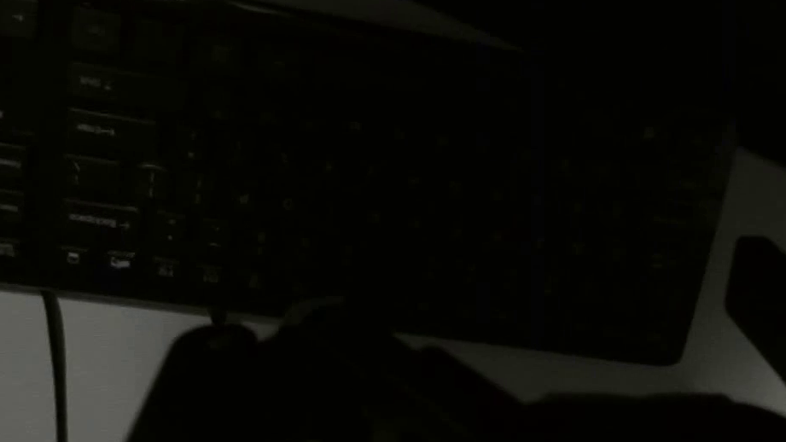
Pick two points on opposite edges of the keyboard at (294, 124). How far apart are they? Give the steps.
Actual span ≈ 13.8 cm
Opposite edges: (257, 315), (316, 14)
Span in pixels = √((316 − 257)² + (315 − 14)²) = 307 px
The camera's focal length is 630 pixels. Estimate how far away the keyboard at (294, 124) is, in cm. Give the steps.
Distance from the camera = focal length × actual span ÷ span in pixels = 630 × 13.8 ÷ 307 = 28.3 cm
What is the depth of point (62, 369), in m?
0.305
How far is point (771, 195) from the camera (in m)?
0.320
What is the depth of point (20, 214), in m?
0.266
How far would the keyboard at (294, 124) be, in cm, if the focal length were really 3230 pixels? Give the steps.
Distance from the camera = focal length × actual span ÷ span in pixels = 3230 × 13.8 ÷ 307 = 145.2 cm
